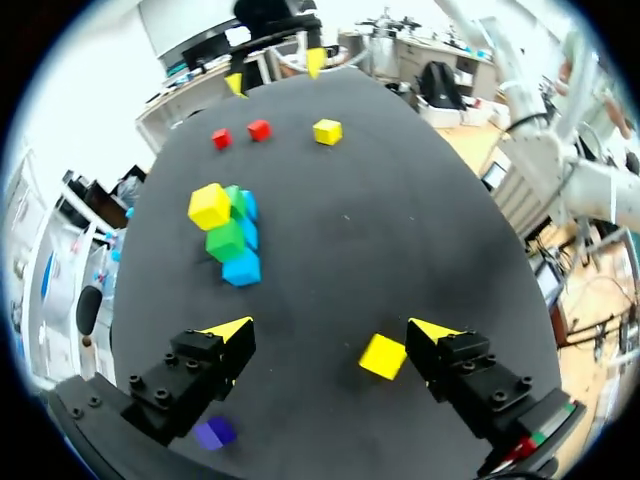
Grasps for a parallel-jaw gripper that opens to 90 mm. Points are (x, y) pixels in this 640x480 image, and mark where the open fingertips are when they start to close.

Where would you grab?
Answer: [[203, 254], [230, 183]]

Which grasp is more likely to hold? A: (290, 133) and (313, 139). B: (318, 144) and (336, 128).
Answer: B

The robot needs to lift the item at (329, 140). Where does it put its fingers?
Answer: [[311, 134], [341, 142]]

